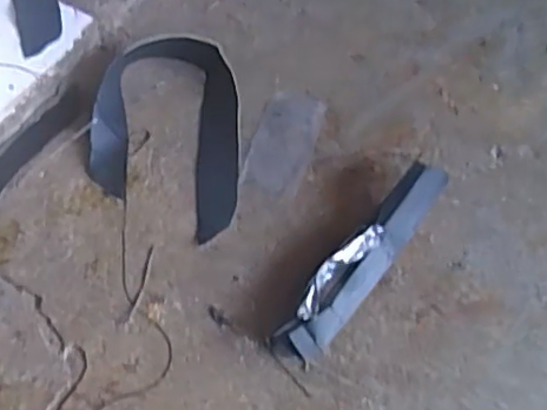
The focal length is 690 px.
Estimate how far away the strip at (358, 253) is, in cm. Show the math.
Opposite edges: (432, 166), (285, 356)
True size: about 18.2 cm
Size in the image = sqrt((432 - 285)^2 + (356 - 166)^2) = 240 px
Distance from the camera = focal length * true size / size in the image = 690 * 18.2 / 240 = 52.3 cm
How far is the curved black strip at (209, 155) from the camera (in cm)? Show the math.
Opposite edges: (196, 37), (196, 242)
True size: about 16.7 cm
Size in the image = 242 - 37 = 205 px
Distance from the camera = focal length * true size / size in the image = 690 * 16.7 / 205 = 56.2 cm
